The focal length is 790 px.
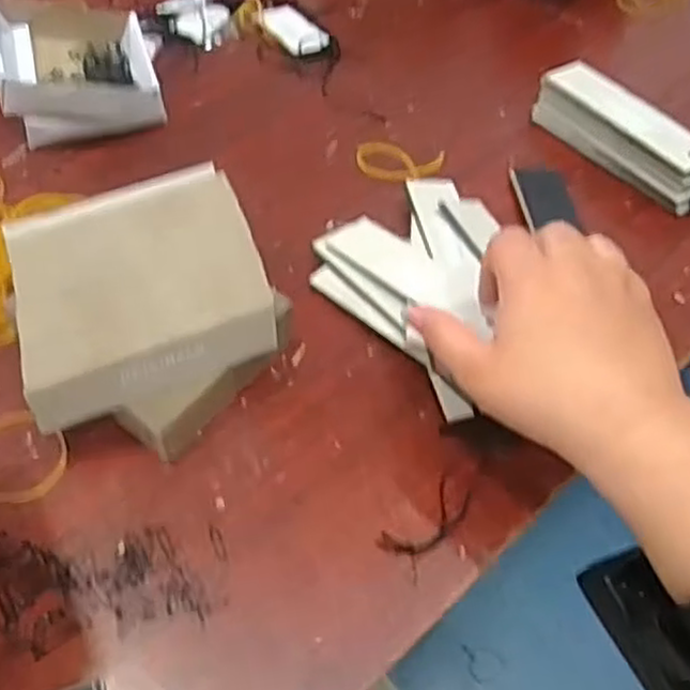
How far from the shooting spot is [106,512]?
387mm

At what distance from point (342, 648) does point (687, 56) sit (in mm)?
551

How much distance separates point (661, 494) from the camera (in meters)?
0.319

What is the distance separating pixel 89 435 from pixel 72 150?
24.0 cm

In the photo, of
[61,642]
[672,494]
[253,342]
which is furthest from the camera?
[253,342]

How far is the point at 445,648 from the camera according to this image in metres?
1.063

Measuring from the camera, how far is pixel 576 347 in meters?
0.343

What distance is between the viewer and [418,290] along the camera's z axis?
0.457m

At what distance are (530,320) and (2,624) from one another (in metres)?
0.275

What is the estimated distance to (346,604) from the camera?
37.2 centimetres

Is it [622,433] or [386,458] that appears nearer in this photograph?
[622,433]

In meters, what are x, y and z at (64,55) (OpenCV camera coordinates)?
(-0.215, -0.222, 0.586)

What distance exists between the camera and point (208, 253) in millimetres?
408

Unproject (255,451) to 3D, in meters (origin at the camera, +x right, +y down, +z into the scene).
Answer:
(-0.048, 0.057, 0.415)

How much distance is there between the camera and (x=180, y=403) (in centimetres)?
39.1

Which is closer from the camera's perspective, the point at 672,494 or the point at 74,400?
the point at 672,494

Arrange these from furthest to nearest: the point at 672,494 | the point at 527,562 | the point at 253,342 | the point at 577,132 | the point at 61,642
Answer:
1. the point at 527,562
2. the point at 577,132
3. the point at 253,342
4. the point at 61,642
5. the point at 672,494

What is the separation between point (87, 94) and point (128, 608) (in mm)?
347

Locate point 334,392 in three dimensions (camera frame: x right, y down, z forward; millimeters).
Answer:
(-7, 26, 443)

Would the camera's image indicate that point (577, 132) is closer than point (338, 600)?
No

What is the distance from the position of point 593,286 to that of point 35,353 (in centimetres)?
25.7

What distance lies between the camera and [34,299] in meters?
0.377

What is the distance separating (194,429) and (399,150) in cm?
26.3
